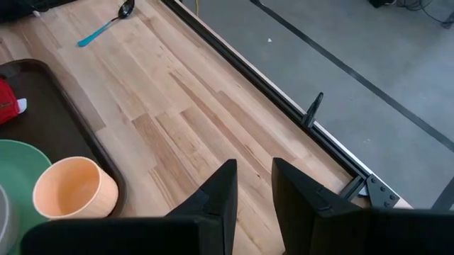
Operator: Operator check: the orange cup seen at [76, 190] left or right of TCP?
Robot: Left
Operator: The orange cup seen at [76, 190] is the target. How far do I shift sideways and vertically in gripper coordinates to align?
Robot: Left 0.261 metres / down 0.168 metres
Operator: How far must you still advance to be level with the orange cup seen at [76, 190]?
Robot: 0.213 metres
